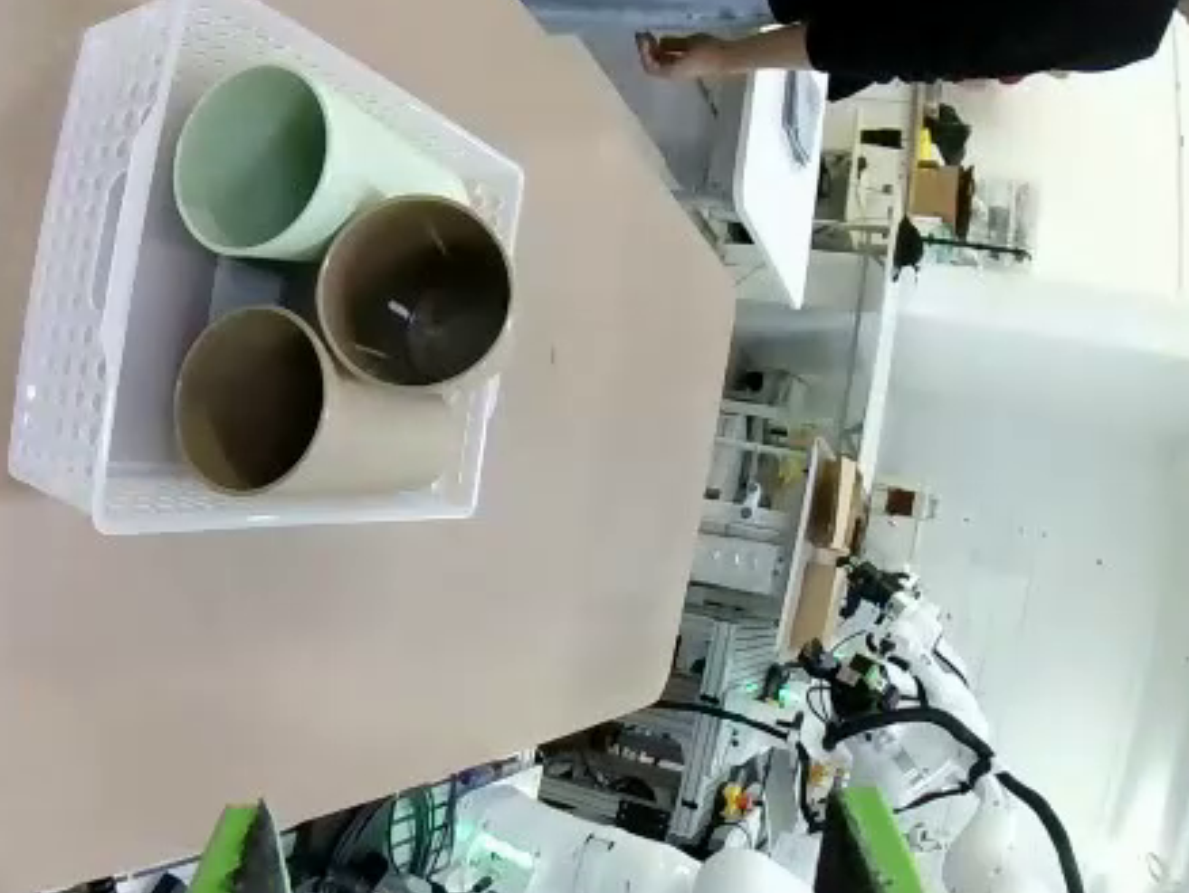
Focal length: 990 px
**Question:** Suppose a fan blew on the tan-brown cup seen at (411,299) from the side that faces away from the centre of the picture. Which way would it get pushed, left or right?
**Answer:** Right.

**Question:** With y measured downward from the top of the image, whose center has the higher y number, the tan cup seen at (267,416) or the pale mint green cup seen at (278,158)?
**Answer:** The tan cup.

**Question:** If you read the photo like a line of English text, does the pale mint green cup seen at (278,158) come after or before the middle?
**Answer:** Before.

